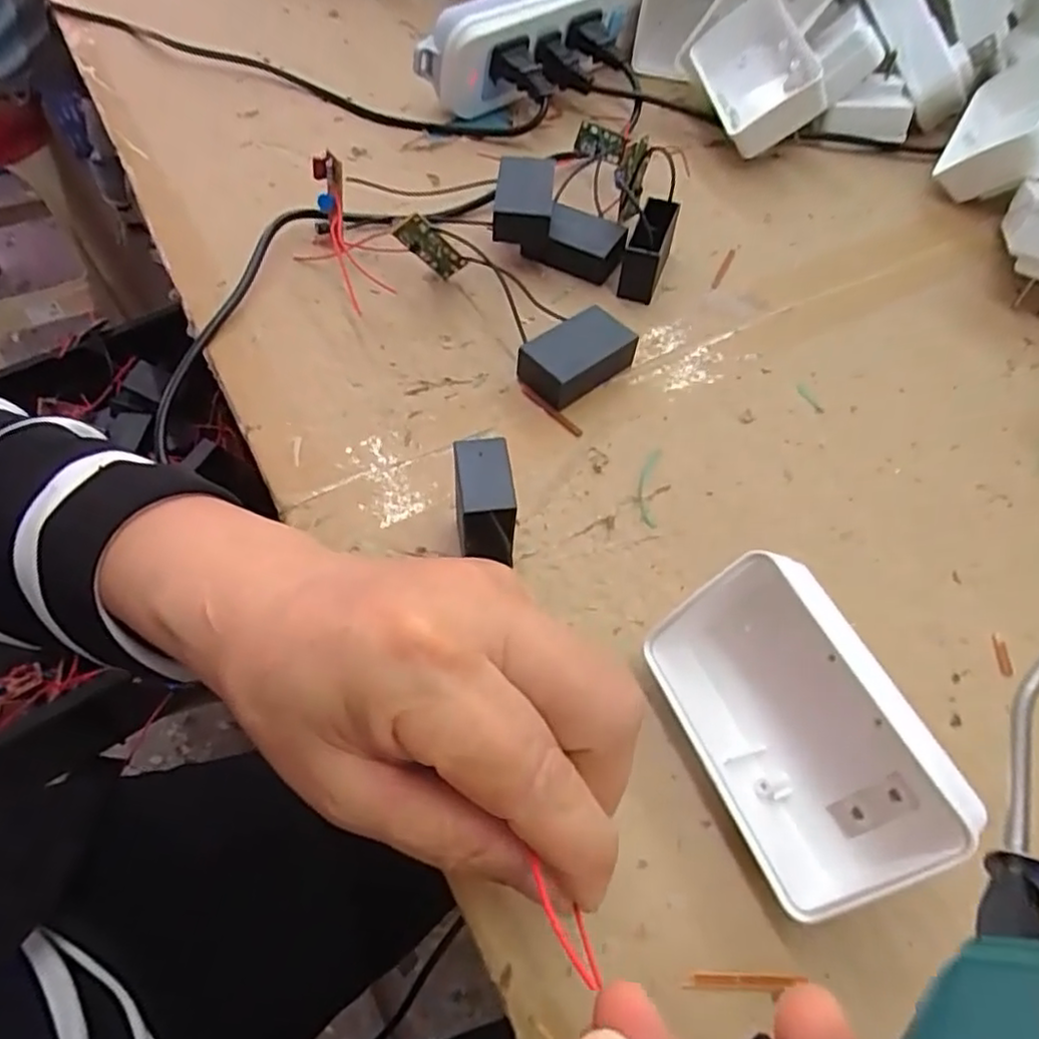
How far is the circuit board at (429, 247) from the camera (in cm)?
32.4
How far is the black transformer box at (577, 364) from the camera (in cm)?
30.3
